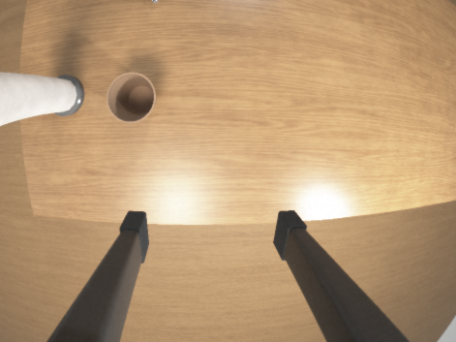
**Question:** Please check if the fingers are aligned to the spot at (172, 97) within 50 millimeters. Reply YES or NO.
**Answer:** NO

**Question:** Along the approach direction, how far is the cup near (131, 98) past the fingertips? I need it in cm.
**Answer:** 38.8

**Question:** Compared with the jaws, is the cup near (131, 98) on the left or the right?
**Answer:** left

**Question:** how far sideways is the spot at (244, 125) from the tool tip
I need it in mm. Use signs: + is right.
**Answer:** +95

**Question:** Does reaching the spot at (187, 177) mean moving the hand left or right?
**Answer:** left

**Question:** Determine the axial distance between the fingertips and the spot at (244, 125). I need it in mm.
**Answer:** 387

